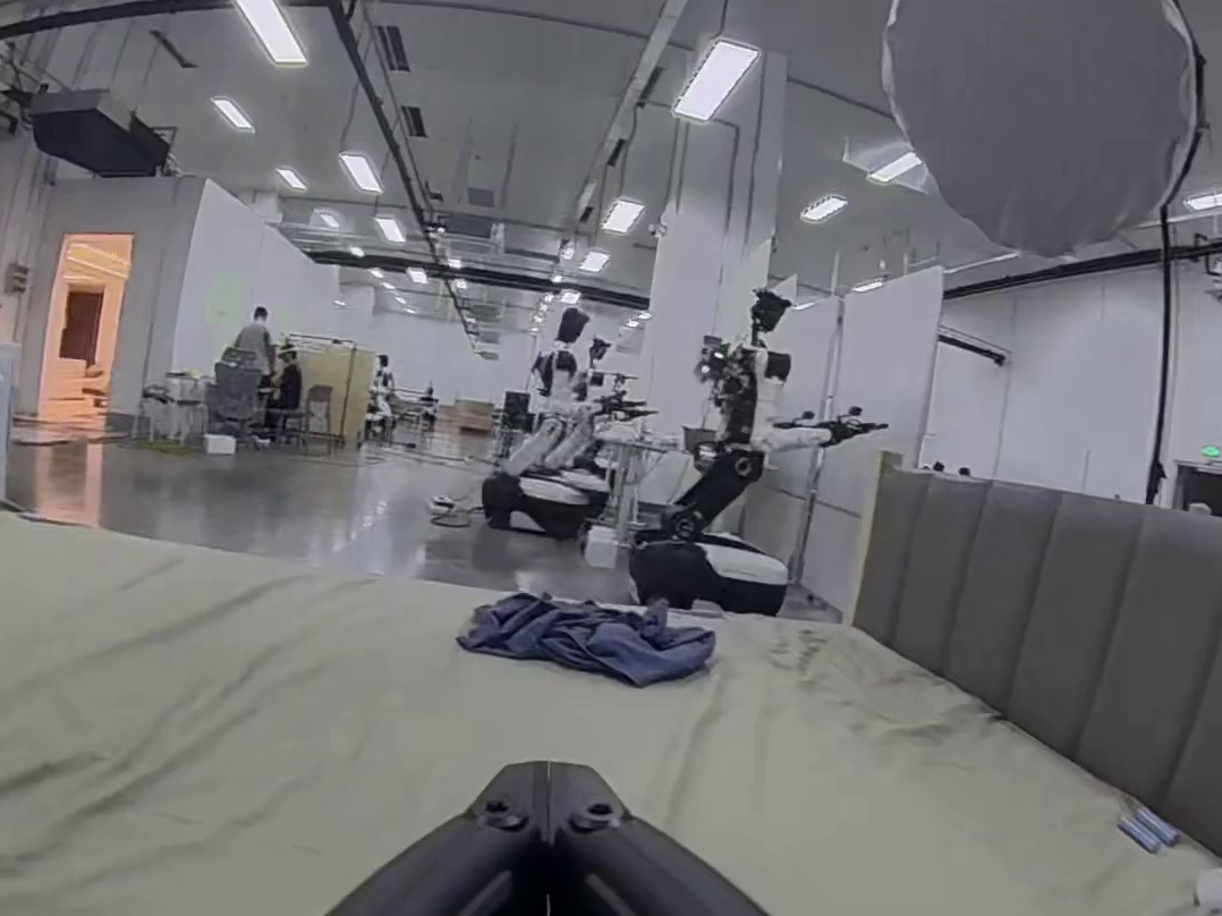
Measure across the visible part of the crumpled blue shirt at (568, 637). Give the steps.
True size ~ 34.9 cm
Edge pixels: (468, 624), (711, 657)
Apparent size = sqrt((711 - 468)**2 + (657 - 624)**2) = 245 px
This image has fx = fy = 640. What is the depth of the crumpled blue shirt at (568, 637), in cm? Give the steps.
Depth = focal length * true size / apparent size = 640 * 34.9 / 245 = 91.2 cm
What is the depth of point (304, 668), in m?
0.680
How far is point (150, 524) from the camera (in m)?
3.097
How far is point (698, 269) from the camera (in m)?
6.185
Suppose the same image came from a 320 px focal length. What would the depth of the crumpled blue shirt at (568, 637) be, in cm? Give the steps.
Depth = focal length * true size / apparent size = 320 * 34.9 / 245 = 45.6 cm
